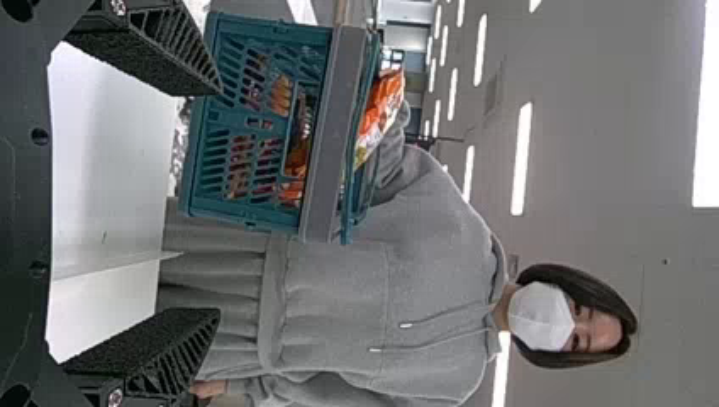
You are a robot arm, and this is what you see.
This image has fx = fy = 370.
**For this image, determine the depth of the point at (563, 231). Use centimeters. Round it.**
308

**What's the range from the camera to the point at (309, 292) in centimeters? Round it.**
70

**Which is nearer to us in this shot, the point at (373, 292) or the point at (567, 36)?**
point at (373, 292)

**How far from the camera would you say the point at (468, 297) is in centimeters? Round it.**
74

**How far into the scene is the point at (640, 336), counting from the camera in centimeters? Round it.**
208

**From the camera, how far is the point at (440, 307) in centimeters? Round it.**
72

**Please estimate how far the point at (468, 297) lies from the point at (567, 36). Use centimeters. Round it.**
368

